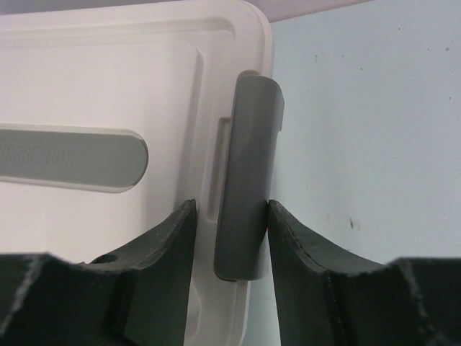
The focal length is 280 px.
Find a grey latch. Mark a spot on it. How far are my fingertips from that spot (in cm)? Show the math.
Where the fingertips would meet: at (231, 207), depth ≈ 14.9 cm
Grey latch: at (258, 106), depth ≈ 14.5 cm
Ahead = object depth - fingertip depth = 14.5 - 14.9 = -0.4 cm
Right of the fingertips ≈ 1.4 cm
Down from the fingertips ≈ -5.2 cm
Distance = √(ahead² + right² + down²) = √((-0.4)² + 1.4² + (-5.2)²) = 5.4 cm
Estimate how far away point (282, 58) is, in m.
0.311
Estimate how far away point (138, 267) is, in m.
0.063
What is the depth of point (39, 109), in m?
0.181
